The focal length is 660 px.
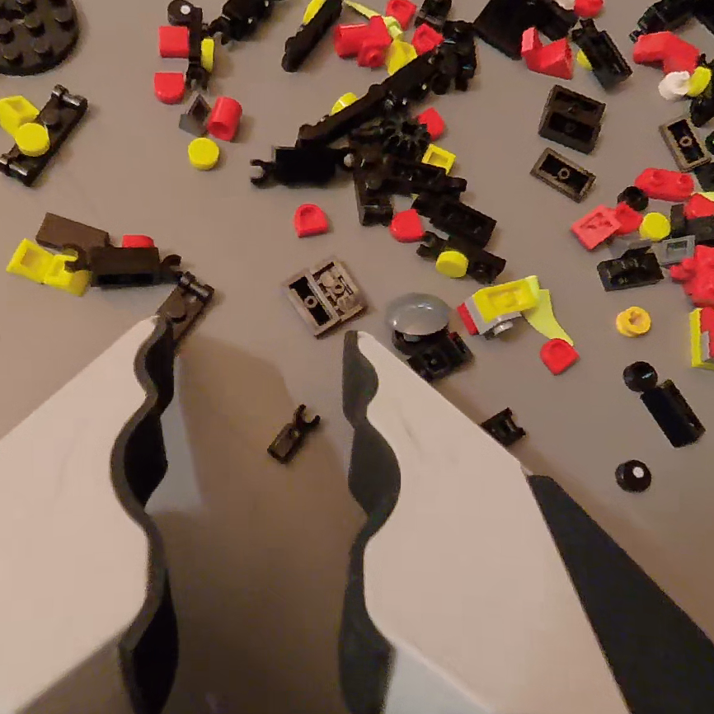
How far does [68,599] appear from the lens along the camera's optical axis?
0.069 meters

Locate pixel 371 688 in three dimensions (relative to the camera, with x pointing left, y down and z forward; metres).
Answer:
(-0.001, 0.039, 0.075)

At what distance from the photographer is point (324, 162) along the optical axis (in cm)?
17.5

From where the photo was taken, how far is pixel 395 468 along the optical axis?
0.096 m

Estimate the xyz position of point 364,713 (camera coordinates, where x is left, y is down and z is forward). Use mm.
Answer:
(0, 42, 76)

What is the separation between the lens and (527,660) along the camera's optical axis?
0.070 metres

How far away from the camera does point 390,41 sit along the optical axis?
193mm

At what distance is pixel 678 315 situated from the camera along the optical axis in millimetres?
196

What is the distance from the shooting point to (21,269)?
0.491ft

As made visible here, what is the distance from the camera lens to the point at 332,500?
0.154 metres

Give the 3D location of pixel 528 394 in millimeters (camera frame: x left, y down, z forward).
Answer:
(-41, 11, 176)

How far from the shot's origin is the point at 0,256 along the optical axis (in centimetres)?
15.3
